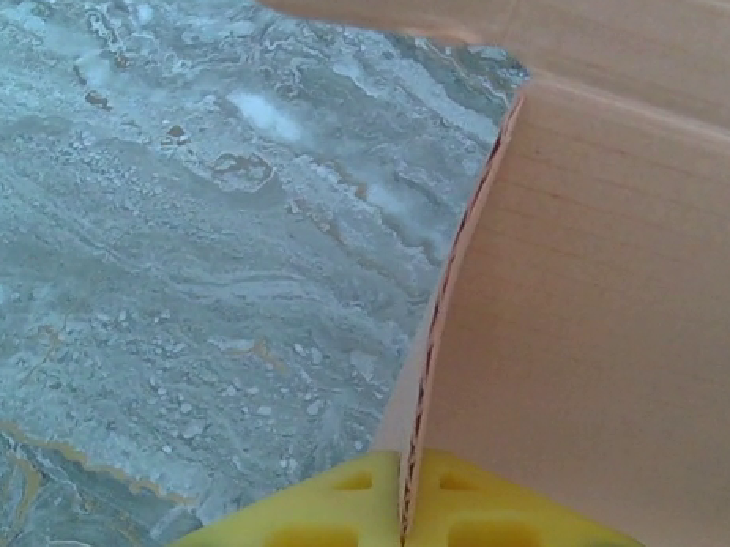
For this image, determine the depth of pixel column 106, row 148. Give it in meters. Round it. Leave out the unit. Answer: 0.23
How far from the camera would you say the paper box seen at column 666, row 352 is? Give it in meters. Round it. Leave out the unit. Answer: 0.10
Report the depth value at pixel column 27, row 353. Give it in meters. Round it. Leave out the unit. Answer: 0.20
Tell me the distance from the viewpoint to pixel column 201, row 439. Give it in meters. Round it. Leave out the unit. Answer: 0.20
